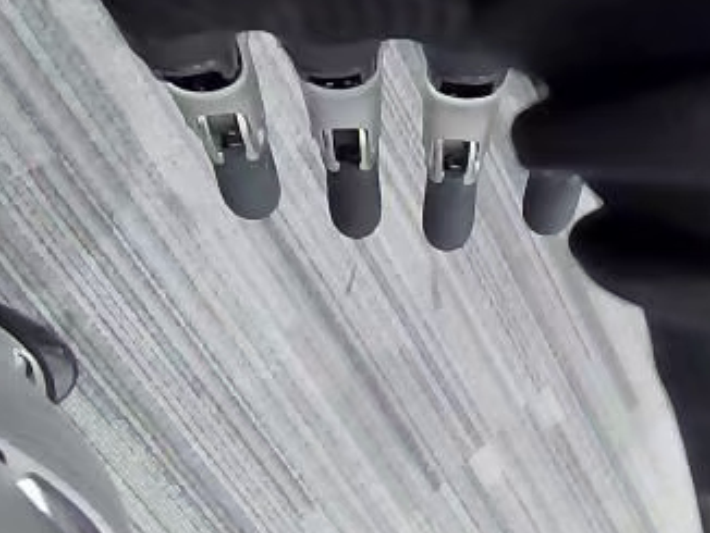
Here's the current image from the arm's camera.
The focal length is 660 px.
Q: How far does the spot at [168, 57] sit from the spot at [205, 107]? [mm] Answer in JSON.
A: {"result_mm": 30}
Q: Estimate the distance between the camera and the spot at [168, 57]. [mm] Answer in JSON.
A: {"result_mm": 108}
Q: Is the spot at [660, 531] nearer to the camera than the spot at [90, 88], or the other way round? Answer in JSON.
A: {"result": "spot at [90, 88]"}
